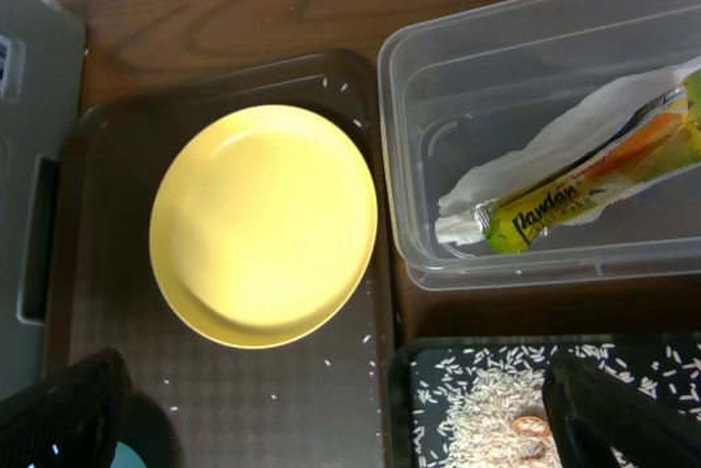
### State the lateral offset of the dish rack @ (1,56) with respect to the gripper tips. A rough figure will do. Answer in a sentence.
The side-to-side move that centers the gripper on the dish rack @ (1,56) is 29 cm left.

### State the lateral offset of the green-and-yellow wrapper @ (674,135) with respect to the gripper tips. A rough figure will do. Answer in a sentence.
The side-to-side move that centers the gripper on the green-and-yellow wrapper @ (674,135) is 18 cm right.

### State the lateral offset of the plate @ (264,219) with respect to the gripper tips. A rough figure will do. Answer in a sentence.
The side-to-side move that centers the gripper on the plate @ (264,219) is 5 cm left.

### How far does the arm still need to advance before the fingertips are even with the green-and-yellow wrapper @ (674,135)? A rough figure will do. Answer in a sentence.
Only counting the approach direction, the green-and-yellow wrapper @ (674,135) is forward of the fingertip plane by 15 cm.

### Tell me the up/down offset of the dish rack @ (1,56) relative to the end effector's line of sight in the wrist image. A rough figure will do. Answer in a sentence.
In gripper coordinates, the vertical delta from the gripper's pointing axis to the dish rack @ (1,56) is 6 cm up.

### How much does the wrist need to advance for the fingertips to be even with the plate @ (264,219)? A rough figure will do. Answer in a sentence.
The forward offset of the plate @ (264,219) from the gripper's fingertips along the gripper's axis is 24 cm.

### Report the distance the dish rack @ (1,56) lies ahead of the fingertips along the gripper's heading. A rough figure will do. Answer in a sentence.
The gripper's remaining advance to be level with the dish rack @ (1,56) is 32 cm.

